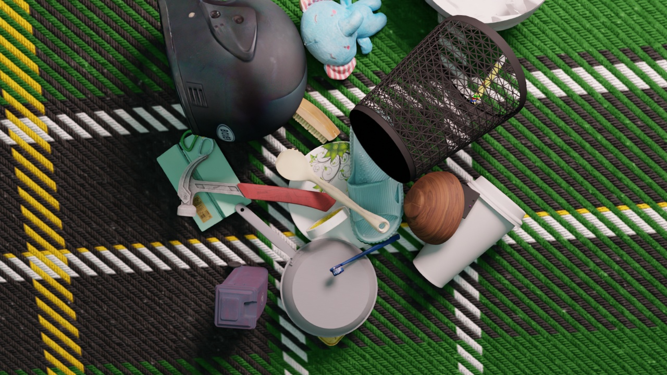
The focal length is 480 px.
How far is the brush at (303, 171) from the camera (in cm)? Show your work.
Edges: (278, 155), (389, 229)
Physical size across the view ≈ 25.7 cm
Size in the image = √((389 − 278)² + (229 − 155)²) = 133 px
Distance = focal length × physical size / size in the image = 480 × 25.7 / 133 = 92.8 cm
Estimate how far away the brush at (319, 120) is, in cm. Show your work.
Edges: (298, 106), (335, 138)
Physical size across the view ≈ 10.0 cm
Size in the image = √((335 − 298)² + (138 − 106)²) = 49 px
Distance = focal length × physical size / size in the image = 480 × 10.0 / 49 = 98.0 cm
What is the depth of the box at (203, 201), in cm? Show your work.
Edges: (183, 134), (231, 214)
Physical size across the view ≈ 19.5 cm
Size in the image = √((231 − 183)² + (214 − 134)²) = 93 px
Distance = focal length × physical size / size in the image = 480 × 19.5 / 93 = 100.6 cm
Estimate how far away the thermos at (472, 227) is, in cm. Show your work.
Edges: (504, 193), (429, 281)
Physical size across the view ≈ 23.3 cm
Size in the image = √((504 − 429)² + (281 − 193)²) = 116 px
Distance = focal length × physical size / size in the image = 480 × 23.3 / 116 = 96.4 cm
